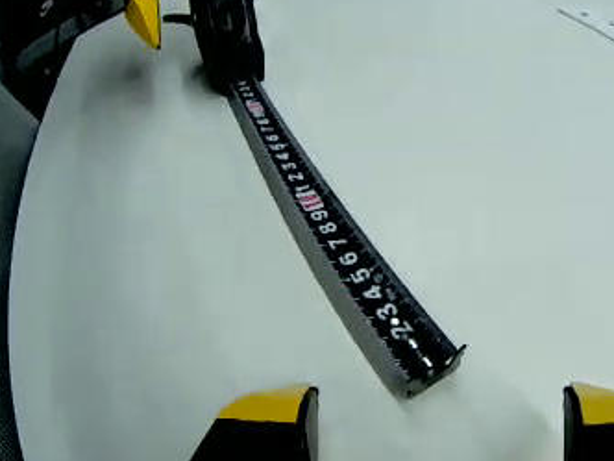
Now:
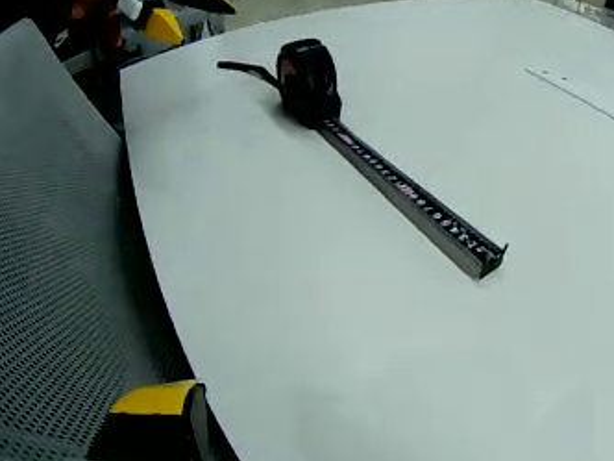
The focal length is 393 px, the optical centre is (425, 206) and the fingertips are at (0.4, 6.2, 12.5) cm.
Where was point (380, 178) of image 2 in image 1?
[280, 172]
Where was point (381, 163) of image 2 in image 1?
[290, 151]
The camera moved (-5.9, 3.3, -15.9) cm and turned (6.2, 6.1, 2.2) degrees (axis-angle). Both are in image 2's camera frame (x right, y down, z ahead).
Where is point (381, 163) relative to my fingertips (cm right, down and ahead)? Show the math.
Match in image 1: (290, 151)
Lens distortion: small
Corrected for the turn = (290, 151) rotated by (-6.2, -6.1, -2.2) degrees = (241, 199)
Disparity in x = 241 - 381 = -140 px
Pixels from centre = 241 - 425 = -184 px
Depth = (focal length × move right - pixels from centre × move ahead) / disparity = (393 × (-5.9) - (-184) × (-15.9)) / (-140) = (-2318.7 - 2925.6) / (-140) = -5244.3 / (-140) = 37.5 cm
Right of the camera = (x - centre x) × depth / focal length = (381 - 425) × 37.5 / 393 = -4.2 cm
Down from the camera = (y - centre y) × depth / focal length = (163 - 206) × 37.5 / 393 = -4.1 cm
From the fingertips = (right, down, depth) - fingertips = (-4.2, -4.1, 37.5) - (0.4, 6.2, 12.5) = (-4.6, -10.3, 25.0) cm
Between the fingers? no
